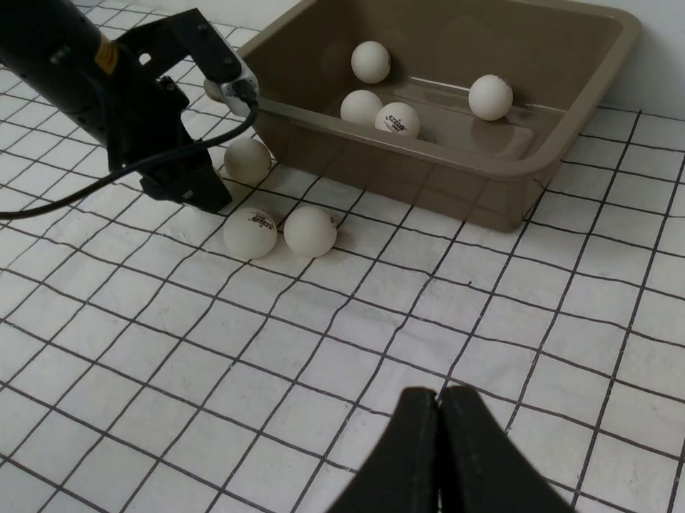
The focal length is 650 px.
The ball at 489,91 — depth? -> About 59.1 centimetres.
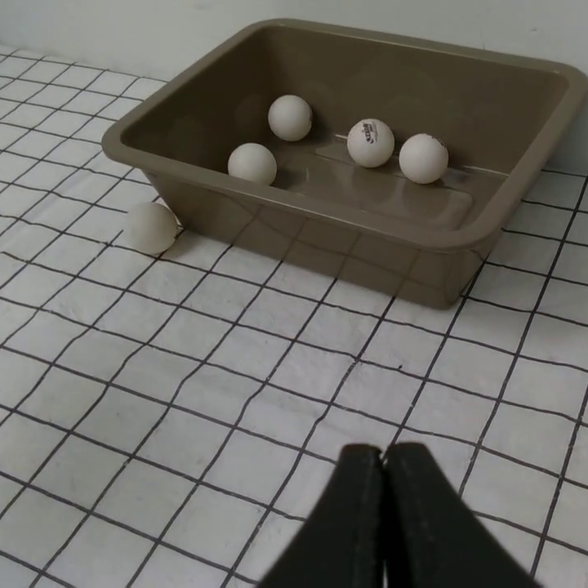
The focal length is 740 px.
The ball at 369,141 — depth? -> About 62.2 centimetres.
